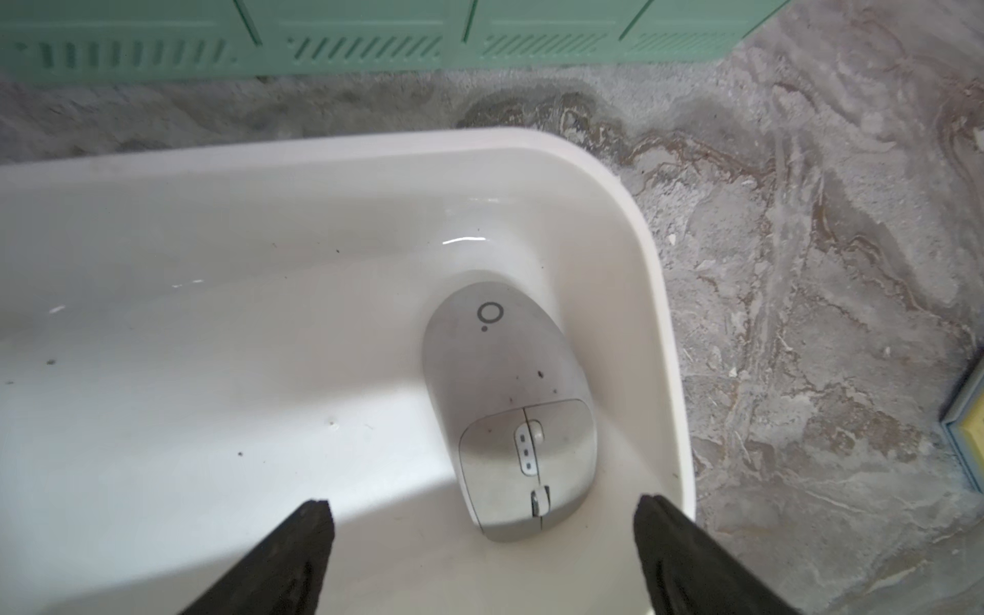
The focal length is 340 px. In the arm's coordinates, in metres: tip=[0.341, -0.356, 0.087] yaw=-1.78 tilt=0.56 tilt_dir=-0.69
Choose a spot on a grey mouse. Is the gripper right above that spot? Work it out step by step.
Grey mouse: at (511, 405)
Spot straight below the gripper: (459, 465)
Error right in the picture ≈ 0.019 m
Error up in the picture ≈ 0.019 m
Picture right, in the arm's axes = (cos(yaw), sin(yaw)) = (cos(-1.78), sin(-1.78)) = (-0.208, -0.978)
Picture up, in the arm's axes = (-sin(yaw), cos(yaw)) = (0.978, -0.208)
Move = error right · picture right + error up · picture up = 0.019 · (-0.208, -0.978) + 0.019 · (0.978, -0.208) = (0.015, -0.023) m
New position = tip + move = (0.341, -0.356) + (0.015, -0.023) = (0.356, -0.379) m
Length of the move = √(0.015² + (-0.023)²) = 0.027 m
Lined up (within 0.02 m)? 0.027 ≥ 0.02, so no
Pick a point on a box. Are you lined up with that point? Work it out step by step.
Box: at (655, 277)
Spot straight below the gripper: (459, 465)
Error right in the picture ≈ 0.057 m
Error up in the picture ≈ 0.061 m
Picture right, in the arm's axes = (cos(yaw), sin(yaw)) = (cos(-1.78), sin(-1.78)) = (-0.208, -0.978)
Picture up, in the arm's axes = (-sin(yaw), cos(yaw)) = (0.978, -0.208)
Move = error right · picture right + error up · picture up = 0.057 · (-0.208, -0.978) + 0.061 · (0.978, -0.208) = (0.048, -0.068) m
New position = tip + move = (0.341, -0.356) + (0.048, -0.068) = (0.389, -0.424) m
Length of the move = √(0.048² + (-0.068)²) = 0.083 m
Lined up (within 0.02 m)? 0.083 ≥ 0.02, so no
